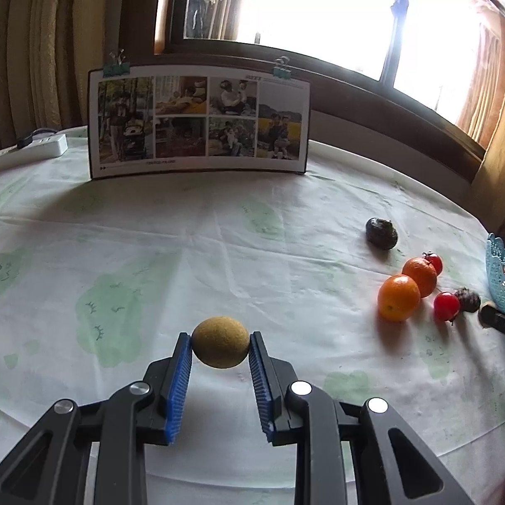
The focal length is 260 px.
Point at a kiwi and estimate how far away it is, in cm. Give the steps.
Location: (221, 342)
Edge pixels: (191, 342), (249, 342)
Size in pixels = 249 − 191 = 58 px
Physical size ≈ 2.6 cm
Distance = focal length × physical size / size in pixels = 260 × 2.6 / 58 = 11.7 cm
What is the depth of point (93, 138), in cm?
24.9
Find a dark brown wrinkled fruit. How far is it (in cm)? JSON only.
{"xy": [380, 233], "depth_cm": 23.5}
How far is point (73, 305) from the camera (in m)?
0.156
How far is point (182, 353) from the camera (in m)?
0.099
